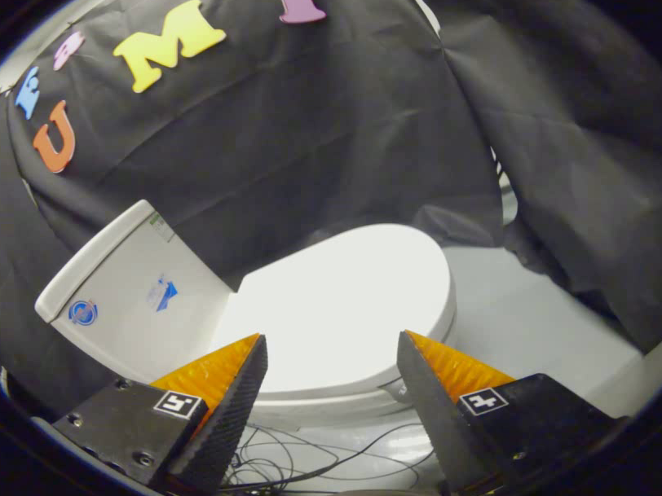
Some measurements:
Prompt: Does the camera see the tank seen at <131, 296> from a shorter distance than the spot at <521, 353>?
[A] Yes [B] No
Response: [A]

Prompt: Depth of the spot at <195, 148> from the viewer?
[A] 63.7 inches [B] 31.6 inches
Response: [B]

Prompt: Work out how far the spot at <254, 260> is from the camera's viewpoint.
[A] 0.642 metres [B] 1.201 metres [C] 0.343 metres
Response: [B]

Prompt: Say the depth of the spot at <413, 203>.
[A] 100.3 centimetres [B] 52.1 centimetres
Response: [A]

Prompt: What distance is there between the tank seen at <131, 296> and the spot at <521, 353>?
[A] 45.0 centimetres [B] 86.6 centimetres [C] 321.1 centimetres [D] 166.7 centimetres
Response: [B]

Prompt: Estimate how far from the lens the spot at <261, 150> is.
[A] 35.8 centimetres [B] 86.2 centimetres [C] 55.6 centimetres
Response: [B]

